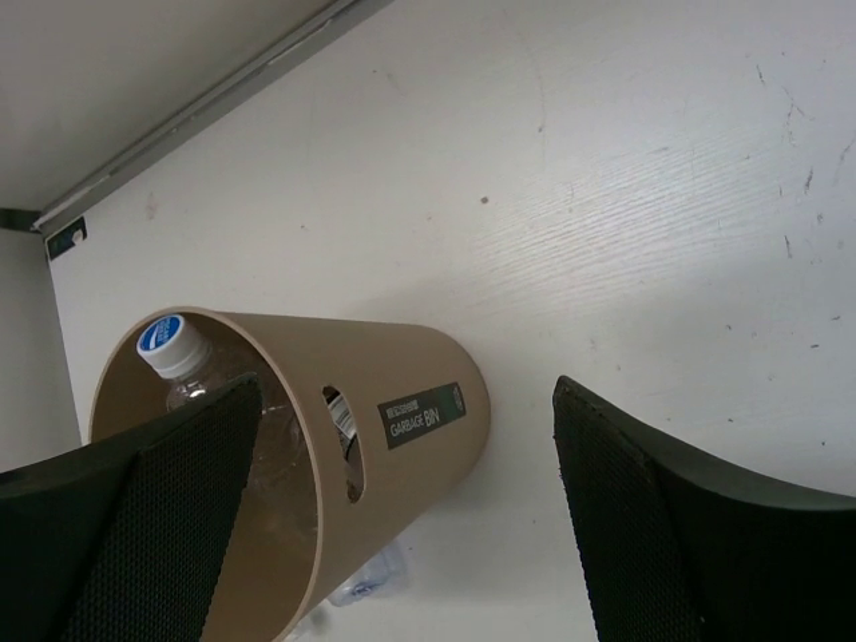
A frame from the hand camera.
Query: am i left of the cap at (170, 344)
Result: no
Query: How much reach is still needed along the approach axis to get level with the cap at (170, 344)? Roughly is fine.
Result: 8 cm
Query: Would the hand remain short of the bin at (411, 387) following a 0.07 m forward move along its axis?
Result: yes
